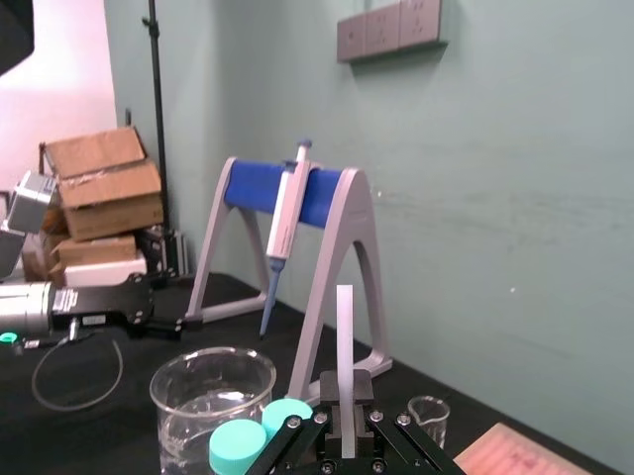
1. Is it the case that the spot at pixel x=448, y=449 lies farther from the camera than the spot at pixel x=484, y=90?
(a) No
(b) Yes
(a) No
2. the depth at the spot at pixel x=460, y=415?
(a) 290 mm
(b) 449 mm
(b) 449 mm
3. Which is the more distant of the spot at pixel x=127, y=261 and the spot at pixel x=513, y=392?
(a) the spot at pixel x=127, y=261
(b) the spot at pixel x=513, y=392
(a) the spot at pixel x=127, y=261
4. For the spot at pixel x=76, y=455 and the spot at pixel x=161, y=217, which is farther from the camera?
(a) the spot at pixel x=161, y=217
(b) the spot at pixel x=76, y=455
(a) the spot at pixel x=161, y=217
